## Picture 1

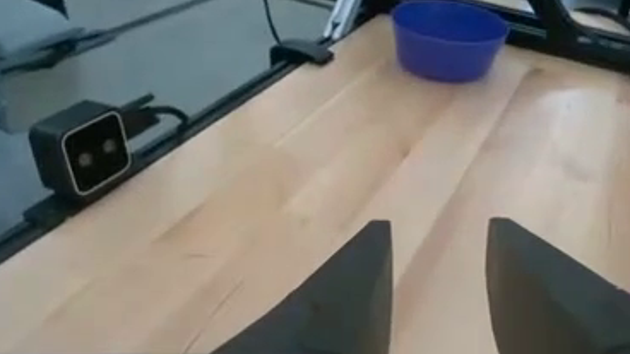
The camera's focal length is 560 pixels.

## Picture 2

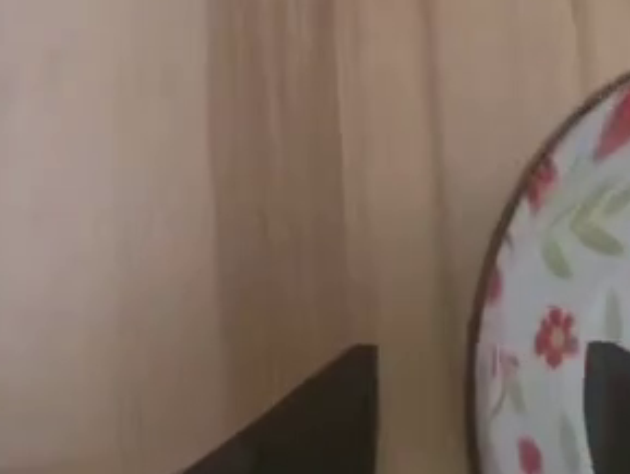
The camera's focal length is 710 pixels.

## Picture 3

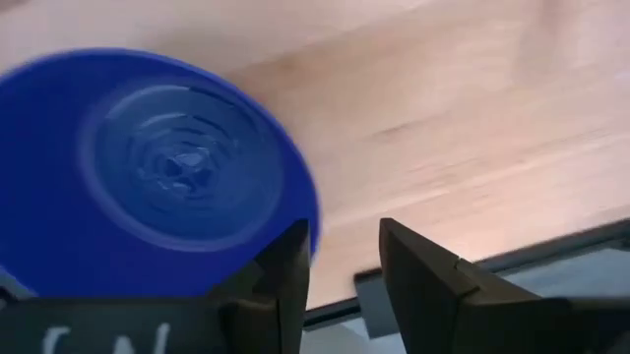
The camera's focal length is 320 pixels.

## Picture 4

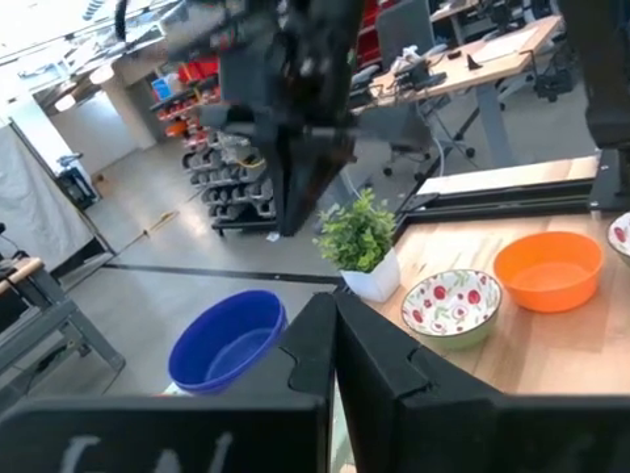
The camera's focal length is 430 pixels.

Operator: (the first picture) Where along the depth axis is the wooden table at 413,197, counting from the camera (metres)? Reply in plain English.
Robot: About 0.382 m.
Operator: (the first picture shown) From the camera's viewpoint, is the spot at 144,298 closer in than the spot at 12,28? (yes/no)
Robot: yes
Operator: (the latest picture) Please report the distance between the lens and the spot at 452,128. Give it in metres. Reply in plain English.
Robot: The camera is 3.415 m from the spot at 452,128.
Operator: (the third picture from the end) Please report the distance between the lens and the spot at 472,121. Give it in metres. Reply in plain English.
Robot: Roughly 0.167 m.
